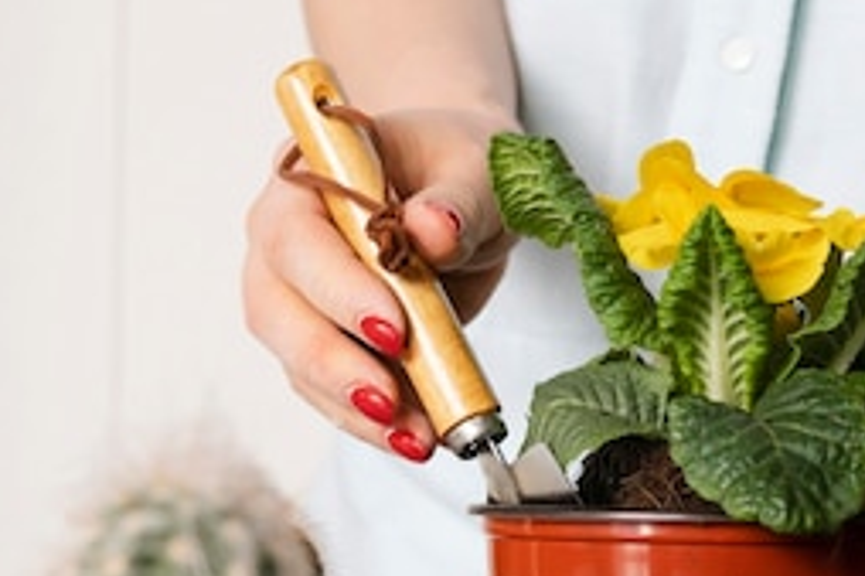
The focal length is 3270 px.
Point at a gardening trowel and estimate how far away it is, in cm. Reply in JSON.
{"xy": [413, 291], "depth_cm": 109.5}
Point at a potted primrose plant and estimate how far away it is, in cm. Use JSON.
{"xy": [737, 455], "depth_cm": 97.7}
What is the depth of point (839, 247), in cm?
106.2
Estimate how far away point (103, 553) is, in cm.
77.8
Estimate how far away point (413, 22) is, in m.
1.365
